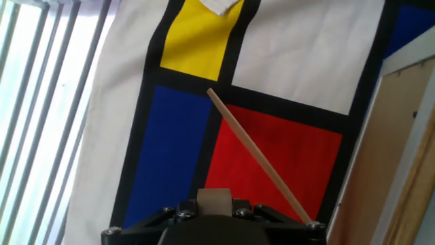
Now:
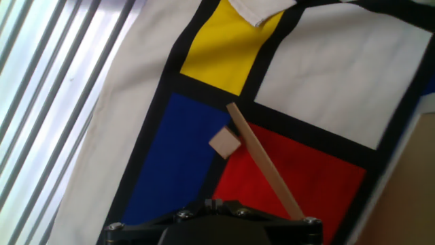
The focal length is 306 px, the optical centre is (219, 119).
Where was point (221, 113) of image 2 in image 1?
[204, 100]
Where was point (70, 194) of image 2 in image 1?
[77, 189]
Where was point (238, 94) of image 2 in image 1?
[216, 79]
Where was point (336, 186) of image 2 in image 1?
[315, 152]
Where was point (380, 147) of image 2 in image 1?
[352, 112]
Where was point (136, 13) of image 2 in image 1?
[112, 15]
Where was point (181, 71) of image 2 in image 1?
[161, 65]
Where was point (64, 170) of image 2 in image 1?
[68, 168]
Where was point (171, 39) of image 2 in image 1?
[147, 36]
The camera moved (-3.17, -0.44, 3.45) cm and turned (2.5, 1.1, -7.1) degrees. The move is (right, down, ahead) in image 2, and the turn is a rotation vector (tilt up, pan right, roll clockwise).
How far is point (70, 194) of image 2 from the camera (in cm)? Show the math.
Same point in image 1: (77, 189)
Lens distortion: small
With the camera's turn undone = (77, 189) rotated by (-2.5, -1.1, 7.1) degrees = (60, 185)
Disparity in x = 60 - 70 = -10 px
Pixels from centre = 60 - 219 = -159 px
Depth = (focal length * move right - pixels from centre * move ahead) / disparity = (306 * (-3.17) - (-159) * 3.45) / (-10) = (-970.02 - (-548.55)) / (-10) = -421.47 / (-10) = 42.1 cm
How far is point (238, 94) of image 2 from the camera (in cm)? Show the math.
Same point in image 1: (216, 79)
Lens distortion: small
With the camera's turn undone = (216, 79) rotated by (-2.5, -1.1, 7.1) degrees = (214, 92)
Disparity in x = 214 - 238 = -24 px
Pixels from centre = 214 - 219 = -5 px
Depth = (focal length * move right - pixels from centre * move ahead) / disparity = (306 * (-3.17) - (-5) * 3.45) / (-24) = (-970.02 - (-17.25)) / (-24) = -952.77 / (-24) = 39.7 cm
